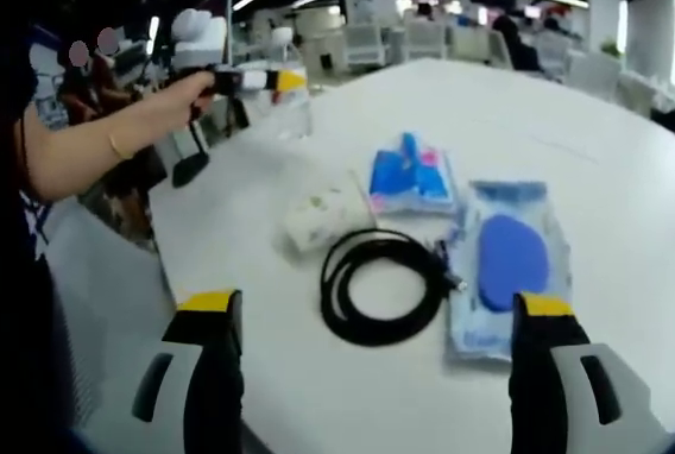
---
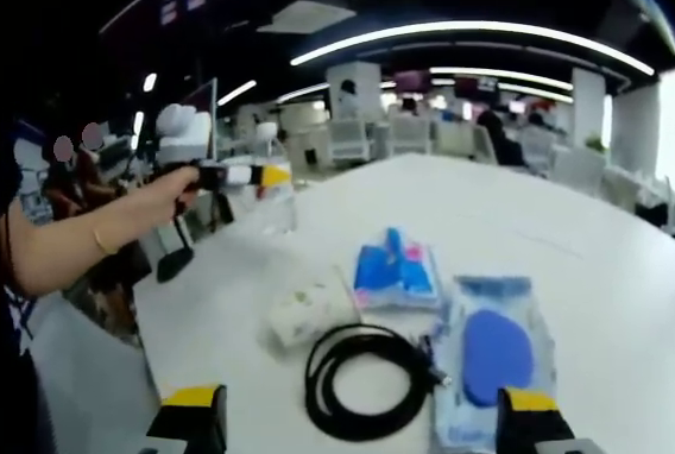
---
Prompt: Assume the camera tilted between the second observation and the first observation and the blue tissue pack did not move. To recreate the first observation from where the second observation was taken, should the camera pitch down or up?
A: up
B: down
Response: B

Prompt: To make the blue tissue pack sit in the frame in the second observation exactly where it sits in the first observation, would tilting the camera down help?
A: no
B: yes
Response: B

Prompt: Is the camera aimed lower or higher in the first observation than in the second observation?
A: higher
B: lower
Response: B

